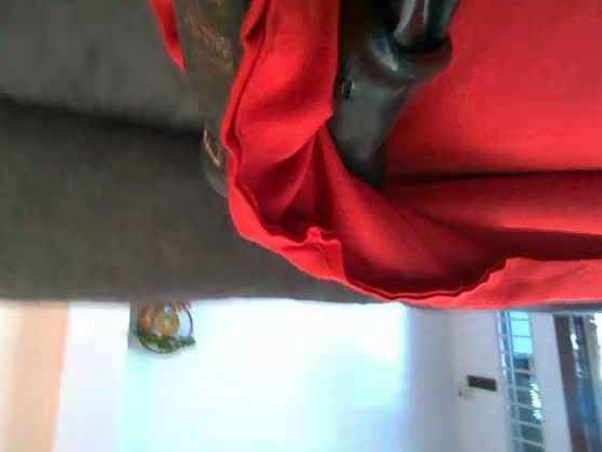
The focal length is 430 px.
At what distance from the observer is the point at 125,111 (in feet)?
1.63

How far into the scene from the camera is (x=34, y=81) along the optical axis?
46.1 centimetres

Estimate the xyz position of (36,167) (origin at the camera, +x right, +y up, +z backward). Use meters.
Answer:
(-0.292, 0.064, -0.455)

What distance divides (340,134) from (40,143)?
0.50 metres

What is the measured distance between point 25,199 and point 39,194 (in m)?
0.02

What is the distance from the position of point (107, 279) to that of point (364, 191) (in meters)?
0.50

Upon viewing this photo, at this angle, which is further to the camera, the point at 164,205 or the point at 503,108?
the point at 164,205

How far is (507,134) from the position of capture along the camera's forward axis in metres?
0.09

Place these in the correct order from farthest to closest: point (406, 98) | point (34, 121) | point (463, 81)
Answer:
1. point (34, 121)
2. point (463, 81)
3. point (406, 98)

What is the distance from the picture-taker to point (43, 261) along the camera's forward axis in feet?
1.55

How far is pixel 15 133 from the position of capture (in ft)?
1.49

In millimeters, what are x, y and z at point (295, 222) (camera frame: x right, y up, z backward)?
(-1, 0, -70)

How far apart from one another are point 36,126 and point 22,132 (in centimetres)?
1.6

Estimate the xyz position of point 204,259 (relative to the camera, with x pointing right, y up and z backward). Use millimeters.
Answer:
(-120, -42, -524)

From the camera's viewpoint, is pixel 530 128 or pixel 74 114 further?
pixel 74 114

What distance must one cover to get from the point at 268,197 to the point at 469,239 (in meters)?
0.04

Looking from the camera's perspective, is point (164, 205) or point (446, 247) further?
point (164, 205)

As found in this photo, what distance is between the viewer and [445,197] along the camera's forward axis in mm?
89

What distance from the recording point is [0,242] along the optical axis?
45.6 cm

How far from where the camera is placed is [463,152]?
3.62 inches

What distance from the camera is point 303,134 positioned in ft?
0.20

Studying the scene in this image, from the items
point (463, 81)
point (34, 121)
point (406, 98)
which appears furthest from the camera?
point (34, 121)
